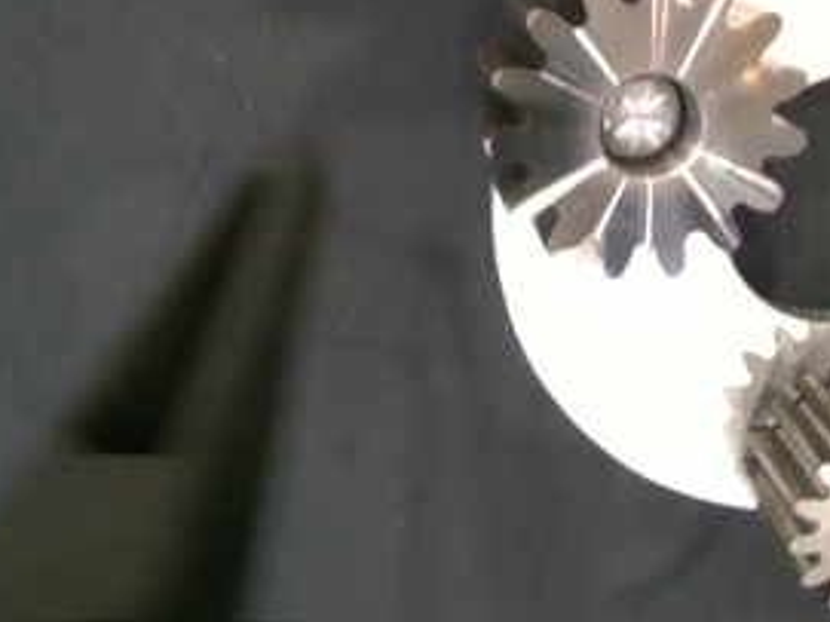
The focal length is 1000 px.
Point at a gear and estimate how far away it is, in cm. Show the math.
Position in the image: (641, 139)
Edge pixels: (513, 116), (779, 116)
Apparent size = 779 − 513 = 266 px
Real size ≈ 4.2 cm
Depth = focal length × real size ÷ apparent size = 1000 × 4.2 ÷ 266 = 15.8 cm
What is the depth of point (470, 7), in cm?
18.6
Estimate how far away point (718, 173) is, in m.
0.16
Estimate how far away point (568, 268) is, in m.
0.20
